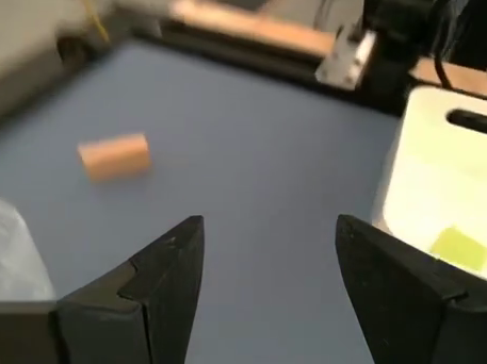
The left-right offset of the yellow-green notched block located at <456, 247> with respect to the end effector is 130 mm to the right.
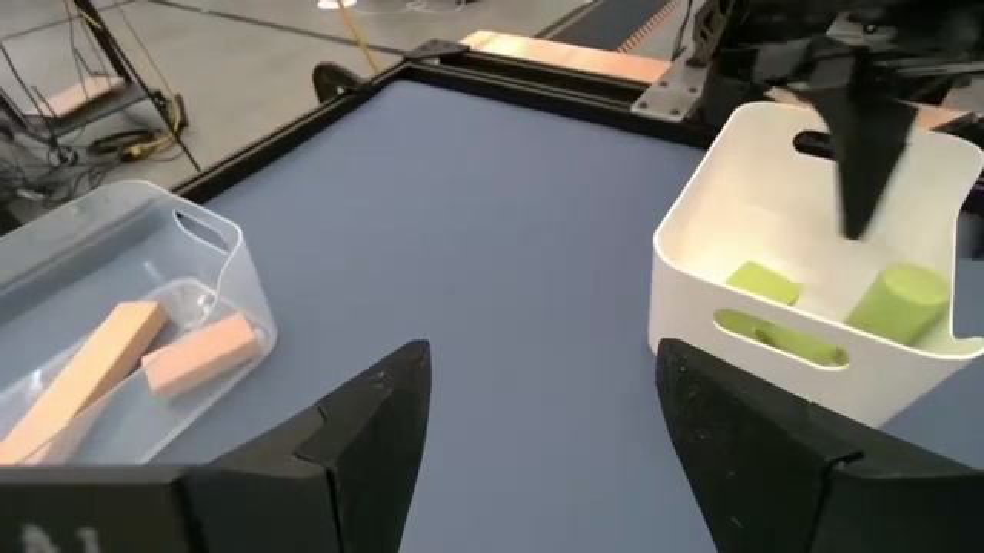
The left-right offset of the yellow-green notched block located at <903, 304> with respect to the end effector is 182 mm to the right.
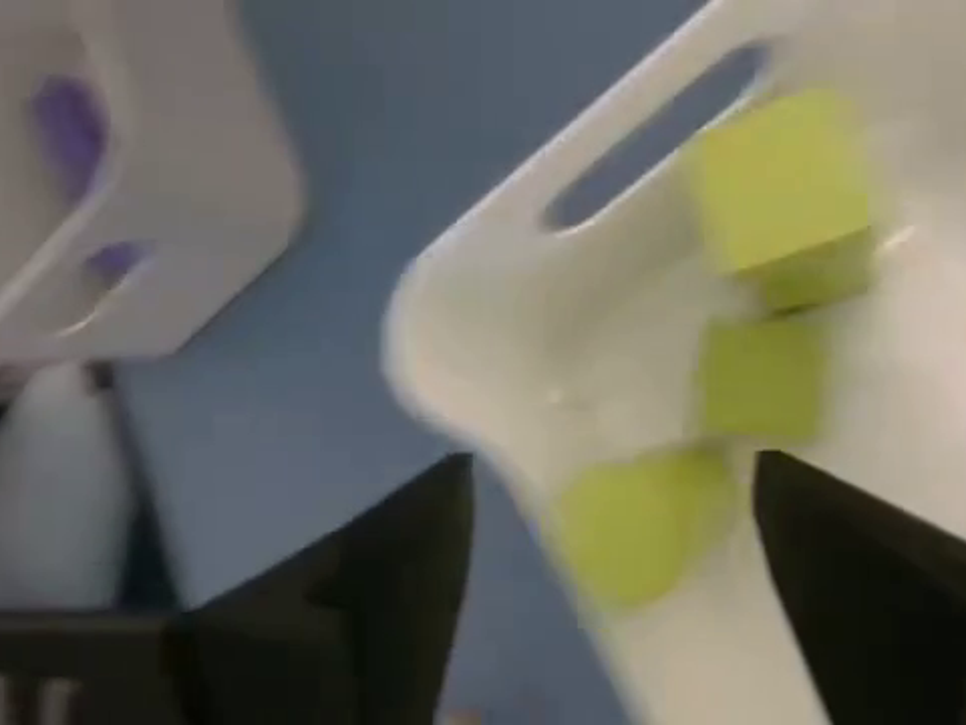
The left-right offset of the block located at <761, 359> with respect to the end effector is 42 mm to the right.
